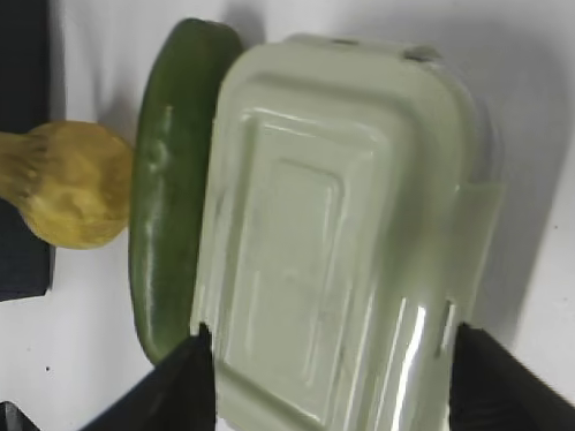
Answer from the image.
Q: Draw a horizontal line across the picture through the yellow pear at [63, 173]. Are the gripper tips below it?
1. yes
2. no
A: 1
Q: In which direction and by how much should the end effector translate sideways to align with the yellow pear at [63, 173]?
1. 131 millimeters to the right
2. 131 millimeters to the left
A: 2
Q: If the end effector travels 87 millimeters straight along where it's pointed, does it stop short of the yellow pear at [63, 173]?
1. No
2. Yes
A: 2
